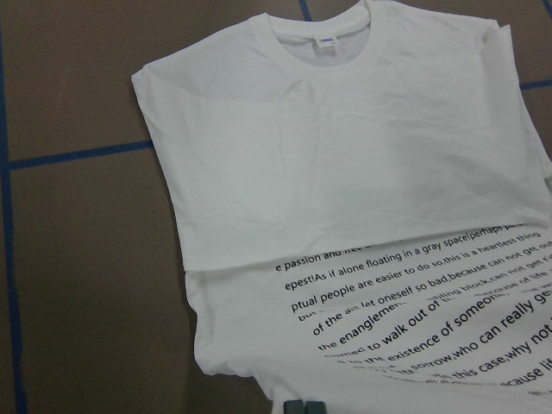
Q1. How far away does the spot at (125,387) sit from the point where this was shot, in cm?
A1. 39.4

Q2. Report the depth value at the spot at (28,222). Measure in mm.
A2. 429

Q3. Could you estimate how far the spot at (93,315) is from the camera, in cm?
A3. 41.0

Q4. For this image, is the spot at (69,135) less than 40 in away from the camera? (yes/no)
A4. Yes.

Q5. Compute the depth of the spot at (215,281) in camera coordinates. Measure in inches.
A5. 17.0

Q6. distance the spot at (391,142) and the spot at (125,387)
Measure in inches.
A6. 16.1

